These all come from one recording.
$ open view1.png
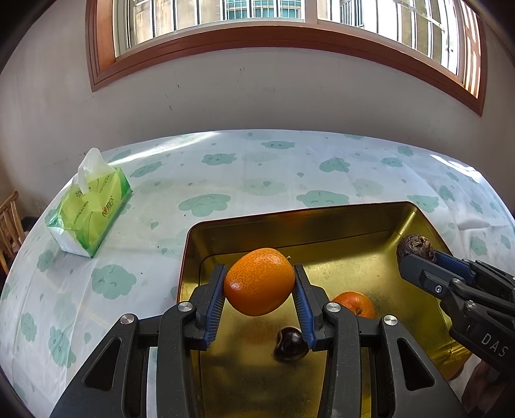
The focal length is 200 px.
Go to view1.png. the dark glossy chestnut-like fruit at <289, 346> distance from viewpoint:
4.4 inches.
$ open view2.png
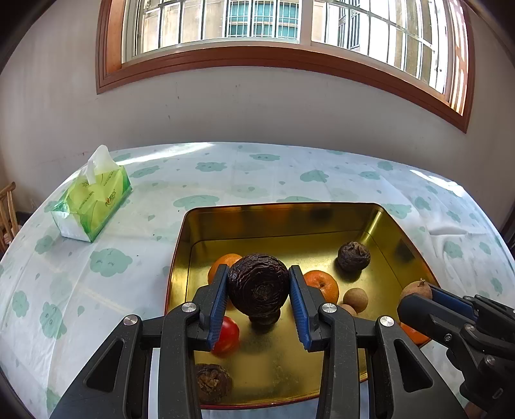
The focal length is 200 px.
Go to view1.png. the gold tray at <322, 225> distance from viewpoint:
7.2 inches.
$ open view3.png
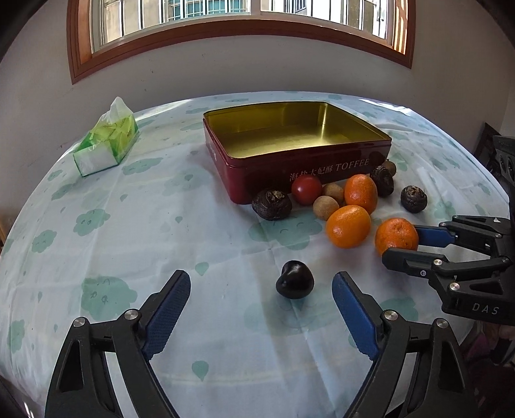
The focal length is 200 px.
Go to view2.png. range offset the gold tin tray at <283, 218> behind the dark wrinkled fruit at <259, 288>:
4.6 inches.
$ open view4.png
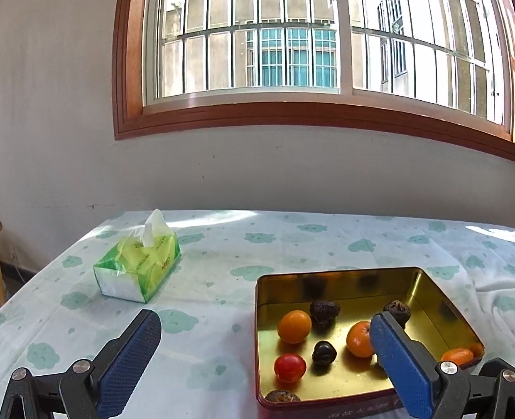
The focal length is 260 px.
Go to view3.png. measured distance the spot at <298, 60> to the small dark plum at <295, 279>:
31.2 inches.
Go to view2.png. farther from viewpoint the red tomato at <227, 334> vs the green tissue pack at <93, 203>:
The green tissue pack.
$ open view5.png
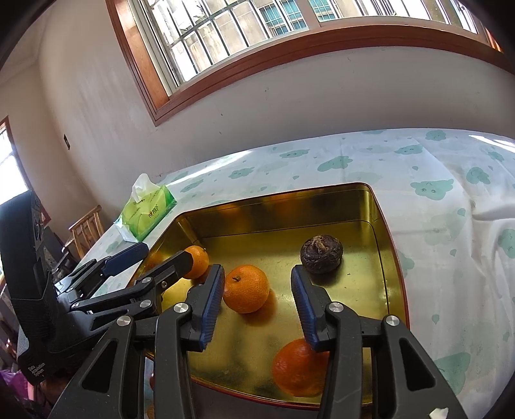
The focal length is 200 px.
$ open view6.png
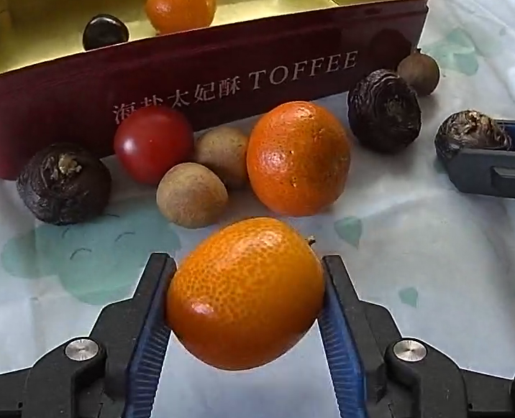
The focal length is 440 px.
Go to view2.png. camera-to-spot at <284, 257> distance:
8.4 inches.
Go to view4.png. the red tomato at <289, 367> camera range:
7.9 inches.
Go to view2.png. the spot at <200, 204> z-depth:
11.1 inches.
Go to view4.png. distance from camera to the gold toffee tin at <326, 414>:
5.9 inches.
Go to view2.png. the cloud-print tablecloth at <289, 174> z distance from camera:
14.5 inches.
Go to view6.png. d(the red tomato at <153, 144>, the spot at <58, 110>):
1.6 inches.
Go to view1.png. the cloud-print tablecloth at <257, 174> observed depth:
11.7 inches.
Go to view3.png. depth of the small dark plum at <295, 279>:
4.9 inches.
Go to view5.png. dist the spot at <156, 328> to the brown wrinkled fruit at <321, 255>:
5.1 inches.
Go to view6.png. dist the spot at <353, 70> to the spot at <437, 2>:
5.5 inches.
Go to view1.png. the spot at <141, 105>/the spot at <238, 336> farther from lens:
The spot at <141, 105>.
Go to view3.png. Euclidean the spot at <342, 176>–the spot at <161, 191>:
8.6 inches.
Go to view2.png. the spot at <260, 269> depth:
4.0 inches.
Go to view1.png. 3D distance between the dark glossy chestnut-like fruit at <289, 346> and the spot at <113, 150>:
24.0 inches.
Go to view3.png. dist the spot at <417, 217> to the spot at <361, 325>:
7.6 inches.
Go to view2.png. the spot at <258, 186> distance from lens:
12.9 inches.
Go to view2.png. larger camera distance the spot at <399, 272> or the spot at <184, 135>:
The spot at <184, 135>.
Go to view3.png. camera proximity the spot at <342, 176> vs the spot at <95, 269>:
The spot at <95, 269>.
